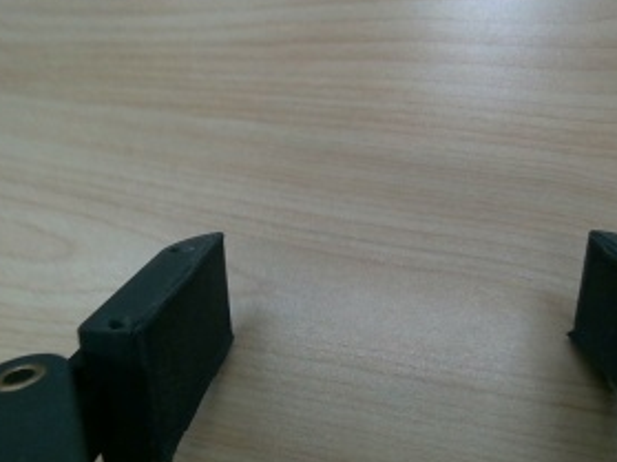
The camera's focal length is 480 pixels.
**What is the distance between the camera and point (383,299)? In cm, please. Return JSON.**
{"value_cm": 10.8}

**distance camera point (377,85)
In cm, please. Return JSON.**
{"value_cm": 14.3}

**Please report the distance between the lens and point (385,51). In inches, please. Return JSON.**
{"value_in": 5.9}

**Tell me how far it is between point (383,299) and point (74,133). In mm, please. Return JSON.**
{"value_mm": 102}

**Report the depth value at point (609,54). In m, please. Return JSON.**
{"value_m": 0.138}

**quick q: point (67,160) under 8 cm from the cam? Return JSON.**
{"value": false}

